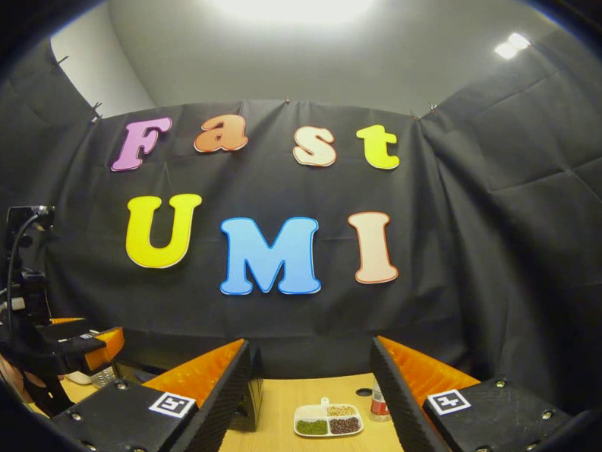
Operator: Which is the more distant of point (206,298) and point (291,416)?
Robot: point (206,298)
Operator: Which is the more distant of point (313,422) and point (494,213)?
Robot: point (494,213)
Operator: How far into the scene is point (468,87), counting from the camera? Use millimeters. Leave out the unit.
Robot: 815
Operator: Give the depth of point (395,288) relative to the camera. Use millimeters. Leave out the unit.
Robot: 798
Operator: Let me know the depth of point (228,242). Use millimeters. Leave out the unit.
Robot: 809
Operator: What distance is there between point (468,87) and point (395,288)? Use millimeters. Leave out the unit.
Robot: 1168
